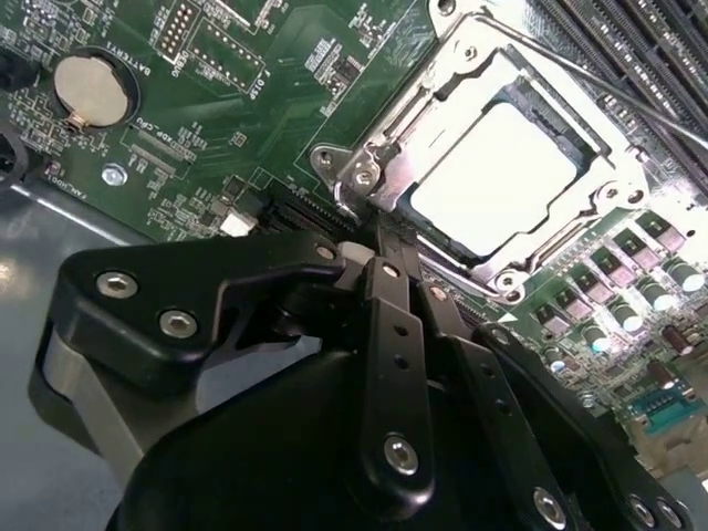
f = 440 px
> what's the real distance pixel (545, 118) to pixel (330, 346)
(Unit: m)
approx. 0.097 meters
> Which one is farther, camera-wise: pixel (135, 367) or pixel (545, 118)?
pixel (545, 118)
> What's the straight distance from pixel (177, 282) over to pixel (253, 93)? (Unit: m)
approx. 0.076 meters
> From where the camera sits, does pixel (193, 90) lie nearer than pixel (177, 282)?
no
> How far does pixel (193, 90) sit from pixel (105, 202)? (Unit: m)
approx. 0.054 meters
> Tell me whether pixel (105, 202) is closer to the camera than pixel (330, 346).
no
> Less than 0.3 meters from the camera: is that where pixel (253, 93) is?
yes
